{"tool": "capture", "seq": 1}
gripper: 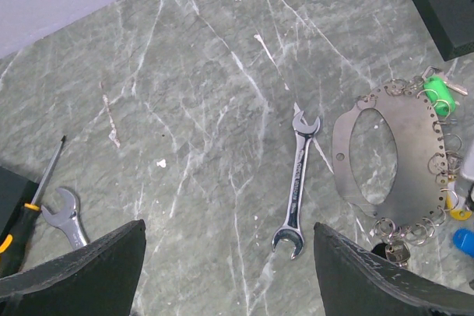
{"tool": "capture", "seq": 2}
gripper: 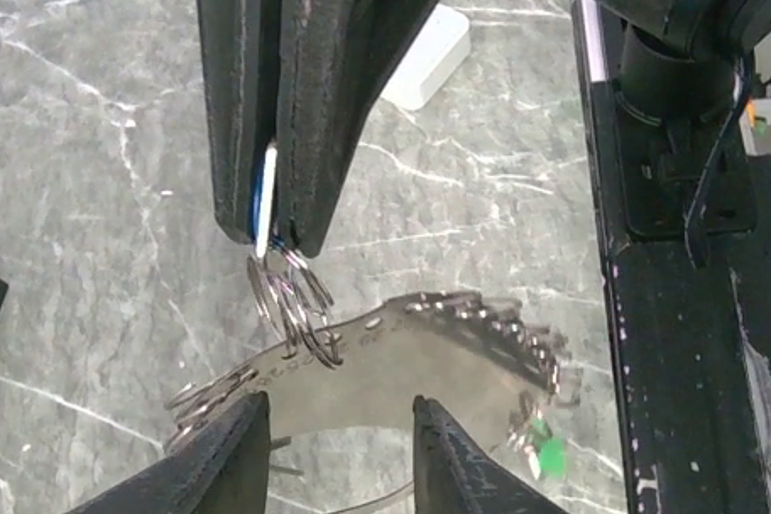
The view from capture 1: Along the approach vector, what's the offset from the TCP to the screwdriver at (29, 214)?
15.5 centimetres
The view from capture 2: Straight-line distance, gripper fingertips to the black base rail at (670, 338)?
29.3 centimetres
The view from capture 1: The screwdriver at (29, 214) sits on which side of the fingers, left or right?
left
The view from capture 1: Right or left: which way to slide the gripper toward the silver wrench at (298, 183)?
right
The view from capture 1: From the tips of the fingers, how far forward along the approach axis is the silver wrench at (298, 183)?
16.8 centimetres
